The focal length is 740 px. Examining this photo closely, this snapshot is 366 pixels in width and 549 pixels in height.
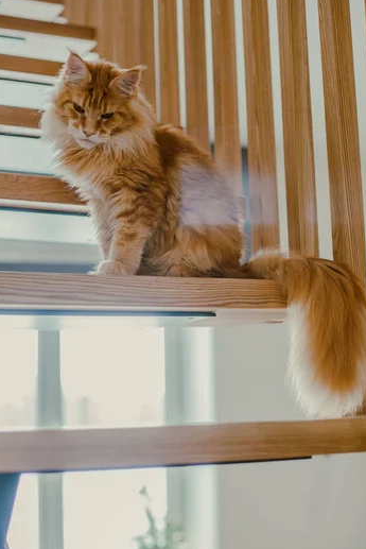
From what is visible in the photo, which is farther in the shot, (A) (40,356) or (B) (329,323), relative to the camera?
(A) (40,356)

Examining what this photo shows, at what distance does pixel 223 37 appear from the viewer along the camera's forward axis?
175cm

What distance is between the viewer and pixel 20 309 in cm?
115

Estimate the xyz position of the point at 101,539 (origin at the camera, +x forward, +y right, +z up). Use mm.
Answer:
(4141, -460, -1494)

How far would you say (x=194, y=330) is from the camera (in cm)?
434

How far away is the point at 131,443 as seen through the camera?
94 centimetres

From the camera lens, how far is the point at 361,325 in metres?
1.27

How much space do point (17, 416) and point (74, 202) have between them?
2.70 m

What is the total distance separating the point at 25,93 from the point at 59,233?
1.75ft

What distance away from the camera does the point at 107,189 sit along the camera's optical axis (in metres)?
1.55

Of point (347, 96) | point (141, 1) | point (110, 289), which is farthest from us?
point (141, 1)

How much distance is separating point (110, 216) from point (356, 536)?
285 cm

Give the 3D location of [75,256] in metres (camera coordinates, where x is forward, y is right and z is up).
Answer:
(3.61, -0.53, 0.09)

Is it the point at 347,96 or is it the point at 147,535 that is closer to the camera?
the point at 347,96

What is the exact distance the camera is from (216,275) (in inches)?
60.0

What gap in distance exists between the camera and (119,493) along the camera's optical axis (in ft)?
13.7

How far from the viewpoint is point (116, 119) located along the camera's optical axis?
5.13 feet

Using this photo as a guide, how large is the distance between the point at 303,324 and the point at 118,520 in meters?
3.22

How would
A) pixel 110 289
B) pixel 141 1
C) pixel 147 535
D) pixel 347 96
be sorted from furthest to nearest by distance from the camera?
pixel 147 535 > pixel 141 1 > pixel 347 96 > pixel 110 289

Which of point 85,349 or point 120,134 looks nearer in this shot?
point 120,134

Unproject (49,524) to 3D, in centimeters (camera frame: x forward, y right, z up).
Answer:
(402, -73, -136)

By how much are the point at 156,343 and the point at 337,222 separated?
10.2ft

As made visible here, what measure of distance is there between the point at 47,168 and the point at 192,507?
113 inches
